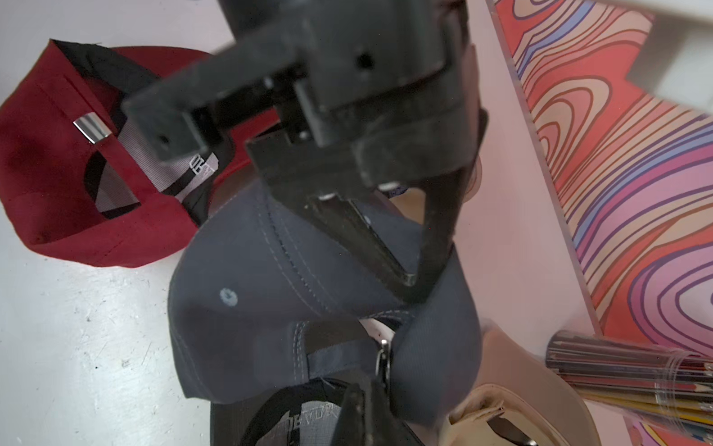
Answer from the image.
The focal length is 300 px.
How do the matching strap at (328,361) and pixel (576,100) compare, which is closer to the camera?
matching strap at (328,361)
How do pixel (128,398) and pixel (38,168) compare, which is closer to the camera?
pixel (38,168)
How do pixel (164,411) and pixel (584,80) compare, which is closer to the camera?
pixel (164,411)
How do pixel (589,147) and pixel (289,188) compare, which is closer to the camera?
pixel (289,188)
